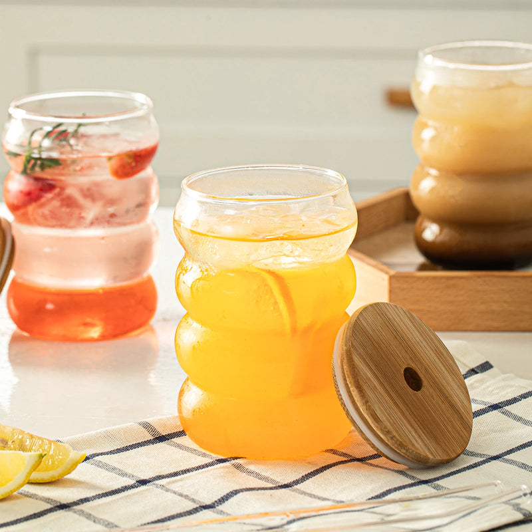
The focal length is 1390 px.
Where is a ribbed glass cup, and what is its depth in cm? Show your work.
Location: (262, 306)
Endpoints: (258, 458), (268, 165)
Size in pixels = sqrt((268 - 258)^2 + (458 - 165)^2) = 293 px
Actual size ≈ 12.9 cm
Distance from the camera = focal length * actual size / size in pixels = 1390 * 12.9 / 293 = 61.2 cm
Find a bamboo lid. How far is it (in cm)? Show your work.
Location: (401, 386)
Endpoints: (356, 310), (447, 461)
Size in pixels = sqrt((447 - 356)^2 + (461 - 310)^2) = 176 px
Actual size ≈ 7.5 cm
Distance from the camera = focal length * actual size / size in pixels = 1390 * 7.5 / 176 = 59.2 cm
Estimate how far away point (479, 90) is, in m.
0.777
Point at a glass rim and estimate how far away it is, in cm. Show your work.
Location: (261, 198)
Endpoints: (181, 187), (346, 181)
Size in pixels = sqrt((346 - 181)^2 + (187 - 181)^2) = 165 px
Actual size ≈ 7.3 cm
Distance from the camera = focal length * actual size / size in pixels = 1390 * 7.3 / 165 = 61.5 cm
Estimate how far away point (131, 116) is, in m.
0.741
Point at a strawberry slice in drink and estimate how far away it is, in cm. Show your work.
Location: (24, 190)
Endpoints: (4, 195), (54, 183)
Size in pixels = sqrt((54 - 4)^2 + (195 - 183)^2) = 51 px
Actual size ≈ 2.8 cm
Distance from the camera = focal length * actual size / size in pixels = 1390 * 2.8 / 51 = 76.3 cm
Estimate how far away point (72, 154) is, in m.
0.730
